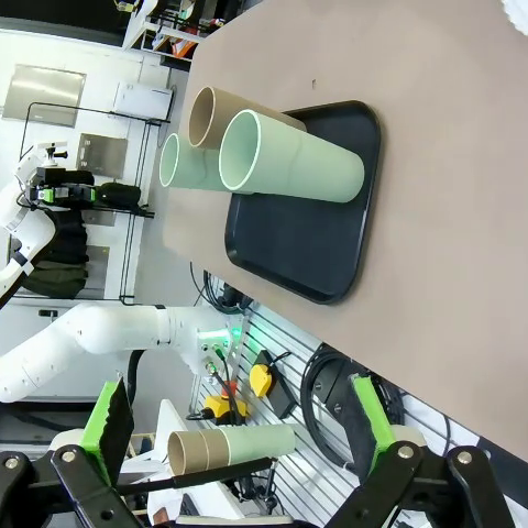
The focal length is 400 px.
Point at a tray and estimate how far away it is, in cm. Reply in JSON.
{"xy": [301, 244], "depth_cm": 55.6}
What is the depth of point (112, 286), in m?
4.374
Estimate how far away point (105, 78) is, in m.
3.736
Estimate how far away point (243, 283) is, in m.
0.700
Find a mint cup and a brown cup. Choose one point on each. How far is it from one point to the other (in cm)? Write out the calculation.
Mint cup: at (270, 156), depth ~ 37.8 cm
Brown cup: at (186, 444), depth ~ 65.6 cm
Difference in the image plane ~ 42.8 cm
Depth difference = 65.6 - 37.8 = 27.8 cm
Distance = sqrt(difference in the image plane**2 + depth difference**2) = sqrt(42.8**2 + 27.8**2) = 51.0 cm
